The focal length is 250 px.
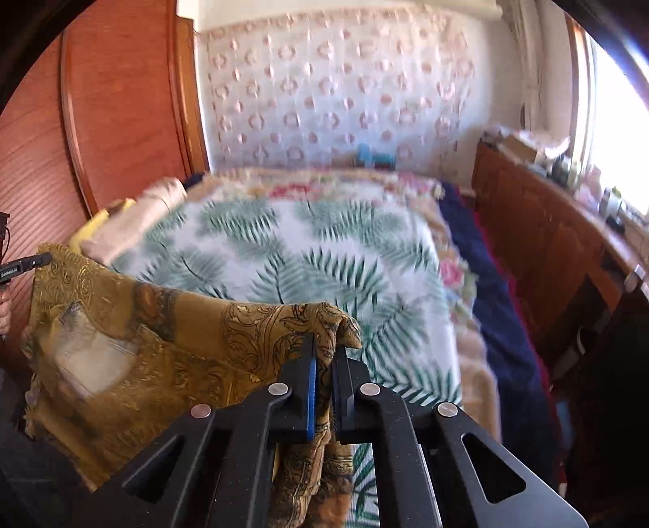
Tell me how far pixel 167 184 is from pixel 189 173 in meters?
0.87

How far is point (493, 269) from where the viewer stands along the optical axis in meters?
0.70

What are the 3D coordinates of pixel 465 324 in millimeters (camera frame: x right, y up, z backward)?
(348, -117, -556)

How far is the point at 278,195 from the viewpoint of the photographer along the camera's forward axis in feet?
3.77

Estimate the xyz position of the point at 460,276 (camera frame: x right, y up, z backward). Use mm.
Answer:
(409, 2, -689)

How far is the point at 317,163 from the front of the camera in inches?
77.34

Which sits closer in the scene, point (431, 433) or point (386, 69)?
point (431, 433)

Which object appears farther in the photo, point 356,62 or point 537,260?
point 356,62

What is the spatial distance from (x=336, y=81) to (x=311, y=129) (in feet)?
1.50

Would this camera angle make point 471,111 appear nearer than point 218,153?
Yes

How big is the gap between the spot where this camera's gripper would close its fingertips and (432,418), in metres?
0.07

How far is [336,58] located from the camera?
1372 millimetres

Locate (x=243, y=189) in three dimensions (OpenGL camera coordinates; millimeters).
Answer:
(-408, 441, -1183)

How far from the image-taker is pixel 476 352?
494mm

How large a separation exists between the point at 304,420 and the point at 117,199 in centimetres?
108.8

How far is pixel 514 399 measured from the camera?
388 mm

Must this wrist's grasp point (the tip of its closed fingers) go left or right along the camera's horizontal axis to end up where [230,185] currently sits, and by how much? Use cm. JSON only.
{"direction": "left", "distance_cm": 49.2}

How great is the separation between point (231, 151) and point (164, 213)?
1883 millimetres

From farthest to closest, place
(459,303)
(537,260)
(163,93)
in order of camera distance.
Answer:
(537,260) → (163,93) → (459,303)

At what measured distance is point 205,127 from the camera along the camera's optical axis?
1827mm

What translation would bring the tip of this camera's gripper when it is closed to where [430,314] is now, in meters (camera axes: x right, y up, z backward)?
(0.117, -0.005, -0.135)

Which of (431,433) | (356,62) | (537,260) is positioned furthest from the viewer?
(356,62)

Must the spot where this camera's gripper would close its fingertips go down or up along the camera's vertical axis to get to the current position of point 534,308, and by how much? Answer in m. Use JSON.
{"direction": "down", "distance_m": 0.131}

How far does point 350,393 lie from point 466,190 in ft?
7.20

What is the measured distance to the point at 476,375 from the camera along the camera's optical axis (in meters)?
0.45

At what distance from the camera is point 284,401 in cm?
7.2

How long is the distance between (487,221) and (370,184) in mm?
1048
